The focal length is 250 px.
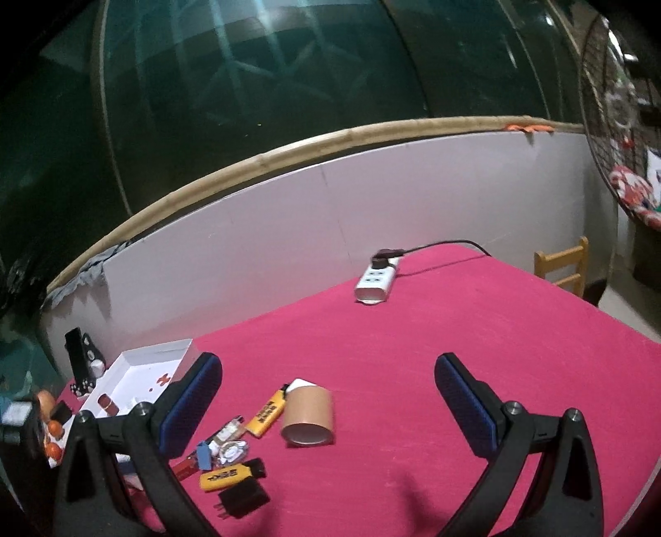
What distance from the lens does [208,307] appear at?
47.4 cm

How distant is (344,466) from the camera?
182 millimetres

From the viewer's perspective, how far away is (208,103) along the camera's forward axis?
49.8cm

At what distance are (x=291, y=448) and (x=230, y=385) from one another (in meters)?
0.156

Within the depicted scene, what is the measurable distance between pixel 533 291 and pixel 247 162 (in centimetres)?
54.5

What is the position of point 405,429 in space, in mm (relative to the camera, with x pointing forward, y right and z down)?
(197, 72, 140)

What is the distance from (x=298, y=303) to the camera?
1.633 feet

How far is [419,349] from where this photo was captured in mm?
285

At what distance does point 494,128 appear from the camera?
519mm

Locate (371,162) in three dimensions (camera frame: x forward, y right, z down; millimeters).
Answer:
(462, 85, -231)

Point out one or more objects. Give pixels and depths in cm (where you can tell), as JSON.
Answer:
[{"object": "power strip", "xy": [376, 281], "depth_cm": 41.6}, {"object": "plug", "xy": [244, 498]}, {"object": "black cable", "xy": [449, 241]}, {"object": "table", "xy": [456, 347]}, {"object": "tray", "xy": [140, 371], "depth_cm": 40.7}, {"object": "roll", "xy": [307, 417], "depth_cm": 20.3}]

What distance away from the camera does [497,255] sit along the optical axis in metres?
0.601

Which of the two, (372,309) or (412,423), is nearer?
(412,423)

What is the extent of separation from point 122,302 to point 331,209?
0.500m

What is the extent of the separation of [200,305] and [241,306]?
8.7 cm

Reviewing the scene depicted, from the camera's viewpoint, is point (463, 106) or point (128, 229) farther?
point (463, 106)

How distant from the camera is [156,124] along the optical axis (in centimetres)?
47.2

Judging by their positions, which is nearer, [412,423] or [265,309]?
[412,423]
